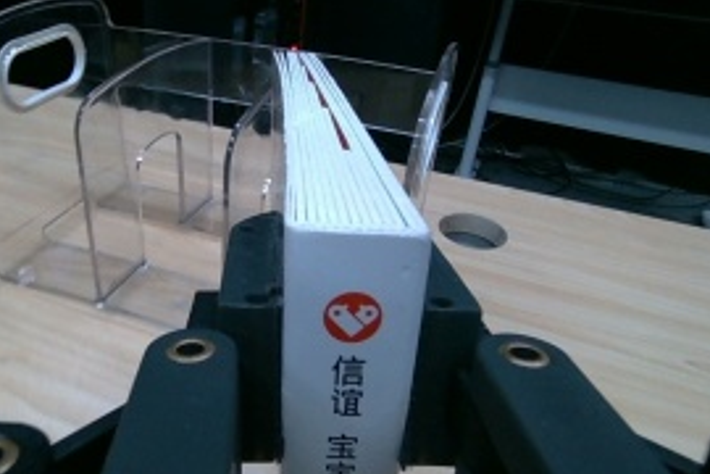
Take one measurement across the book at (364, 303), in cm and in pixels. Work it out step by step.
Physical size ≈ 1.7 cm
Endpoints: (286, 304), (423, 303)
Apparent size = √((423 - 286)² + (304 - 303)²) = 137 px
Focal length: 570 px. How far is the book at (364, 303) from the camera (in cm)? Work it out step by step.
Depth = focal length × physical size / apparent size = 570 × 1.7 / 137 = 7.1 cm
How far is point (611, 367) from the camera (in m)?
0.313
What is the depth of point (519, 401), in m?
0.064
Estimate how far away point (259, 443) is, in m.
0.083
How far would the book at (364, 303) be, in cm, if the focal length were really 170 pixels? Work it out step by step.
Depth = focal length × physical size / apparent size = 170 × 1.7 / 137 = 2.1 cm
